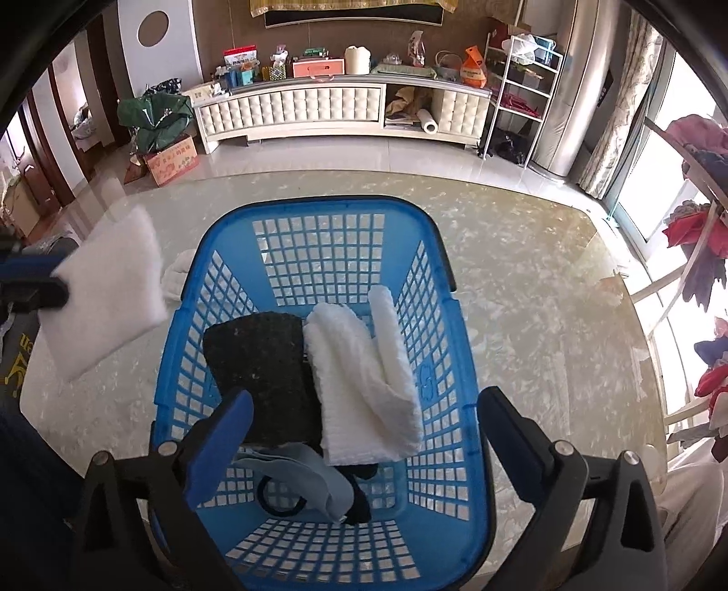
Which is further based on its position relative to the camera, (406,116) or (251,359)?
(406,116)

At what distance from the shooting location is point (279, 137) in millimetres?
1381

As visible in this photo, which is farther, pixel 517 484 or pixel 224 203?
pixel 224 203

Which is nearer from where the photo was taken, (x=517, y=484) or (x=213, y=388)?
(x=517, y=484)

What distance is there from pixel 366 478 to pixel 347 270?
182 millimetres

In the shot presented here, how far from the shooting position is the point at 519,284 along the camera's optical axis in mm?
346

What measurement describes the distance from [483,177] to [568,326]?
120.8 cm

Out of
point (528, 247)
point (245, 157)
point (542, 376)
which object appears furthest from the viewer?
point (245, 157)

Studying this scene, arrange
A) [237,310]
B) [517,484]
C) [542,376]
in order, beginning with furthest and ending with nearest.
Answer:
[542,376], [237,310], [517,484]

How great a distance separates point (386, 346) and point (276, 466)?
111 mm

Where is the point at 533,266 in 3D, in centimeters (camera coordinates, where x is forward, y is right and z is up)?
(36.2, 25.3, 6.8)

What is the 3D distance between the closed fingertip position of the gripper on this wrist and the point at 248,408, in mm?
57

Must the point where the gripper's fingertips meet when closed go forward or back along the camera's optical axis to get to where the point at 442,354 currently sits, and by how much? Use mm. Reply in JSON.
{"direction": "forward", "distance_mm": 36}

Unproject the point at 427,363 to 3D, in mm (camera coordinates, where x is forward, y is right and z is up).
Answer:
(186, 43, -36)

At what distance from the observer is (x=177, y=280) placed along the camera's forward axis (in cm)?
30.7

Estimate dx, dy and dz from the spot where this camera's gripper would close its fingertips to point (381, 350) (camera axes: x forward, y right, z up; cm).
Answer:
(4.9, 0.9, 1.1)

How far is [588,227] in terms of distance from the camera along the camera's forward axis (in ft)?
1.44

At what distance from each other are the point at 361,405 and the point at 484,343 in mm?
194

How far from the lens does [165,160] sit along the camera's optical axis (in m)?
1.09

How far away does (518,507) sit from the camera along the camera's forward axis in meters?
0.20

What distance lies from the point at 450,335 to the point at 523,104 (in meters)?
1.79

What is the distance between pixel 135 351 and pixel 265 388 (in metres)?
0.24

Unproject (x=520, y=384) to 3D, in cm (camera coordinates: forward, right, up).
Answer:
(27.8, 17.8, -8.5)

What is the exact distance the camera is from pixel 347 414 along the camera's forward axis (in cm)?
17.1

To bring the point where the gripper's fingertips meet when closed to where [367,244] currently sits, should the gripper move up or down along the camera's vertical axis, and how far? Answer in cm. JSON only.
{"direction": "up", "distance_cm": 9.5}

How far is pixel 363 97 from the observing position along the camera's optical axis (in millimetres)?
1135

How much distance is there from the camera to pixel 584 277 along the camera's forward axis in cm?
35.9
